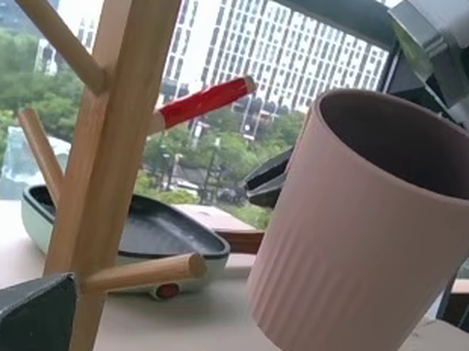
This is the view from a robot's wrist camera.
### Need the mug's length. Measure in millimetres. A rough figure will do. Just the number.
118

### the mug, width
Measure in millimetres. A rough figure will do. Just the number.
74

